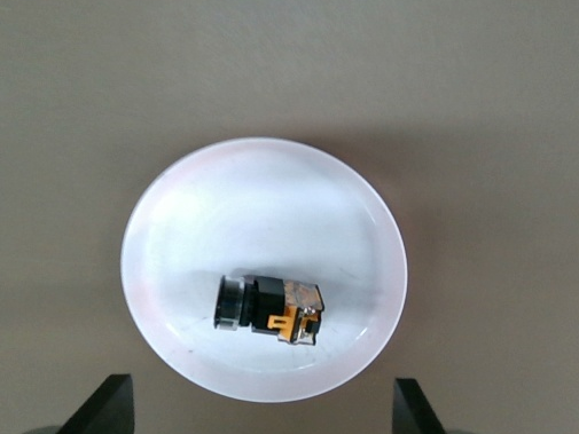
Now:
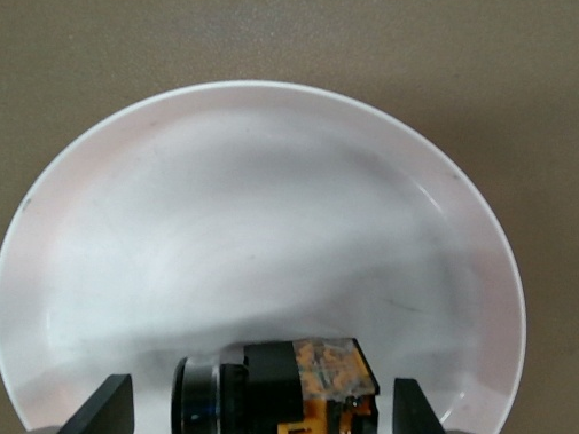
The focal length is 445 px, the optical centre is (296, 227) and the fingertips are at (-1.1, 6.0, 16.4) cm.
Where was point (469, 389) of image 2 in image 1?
[372, 326]
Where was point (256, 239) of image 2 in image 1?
[274, 220]
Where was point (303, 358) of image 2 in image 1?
[287, 288]
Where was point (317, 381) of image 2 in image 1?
[293, 299]
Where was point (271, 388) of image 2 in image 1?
[269, 296]
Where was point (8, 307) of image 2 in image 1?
[133, 231]
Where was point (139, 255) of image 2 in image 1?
[208, 215]
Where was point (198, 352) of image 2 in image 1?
[228, 276]
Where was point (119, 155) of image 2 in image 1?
[213, 160]
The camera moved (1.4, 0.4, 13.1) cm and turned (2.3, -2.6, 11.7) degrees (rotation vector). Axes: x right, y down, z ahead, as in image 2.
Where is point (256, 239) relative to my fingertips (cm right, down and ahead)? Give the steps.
Same point in image 1: (274, 220)
Lens distortion: small
Corrected for the turn = (274, 220) rotated by (-2.3, 2.6, -11.7) degrees = (295, 240)
Shift in x = 295 - 256 = 39 px
Pixels from centre = 295 - 296 = -1 px
Depth = (focal length · move right - pixels from centre · move ahead) / shift = (445 · 1.4 - (-1) · 13.1) / 39 = (623 - (-13.1)) / 39 = 636.1 / 39 = 16.3 cm
Right of the camera = (x - centre x) · depth / focal length = (256 - 296) · 16.3 / 445 = -1.5 cm
Down from the camera = (y - centre y) · depth / focal length = (239 - 227) · 16.3 / 445 = 0.4 cm
Offset = (right, down, depth) - fingertips = (-1.5, 0.4, 16.3) - (-1.1, 6.0, 16.4) = (-0.4, -5.6, -0.1) cm
Is that point where the fingertips would close? no
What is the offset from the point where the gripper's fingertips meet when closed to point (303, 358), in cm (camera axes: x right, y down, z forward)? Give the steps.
Same point in image 1: (287, 288)
Lens distortion: small
Corrected for the turn = (287, 288) rotated by (-2.3, 2.6, -11.7) degrees = (322, 305)
Shift in y = 305 - 358 = -53 px
Pixels from centre = 305 - 227 = 78 px
Depth = (focal length · move down - pixels from centre · move ahead) / shift = (445 · 0.4 - 78 · 13.1) / (-53) = (178 - 1021.8) / (-53) = -843.8 / (-53) = 15.9 cm
Right of the camera = (x - centre x) · depth / focal length = (303 - 296) · 15.9 / 445 = 0.3 cm
Down from the camera = (y - centre y) · depth / focal length = (358 - 227) · 15.9 / 445 = 4.7 cm
Offset = (right, down, depth) - fingertips = (0.3, 4.7, 15.9) - (-1.1, 6.0, 16.4) = (1.4, -1.3, -0.5) cm
Is that point where the fingertips would close? maybe
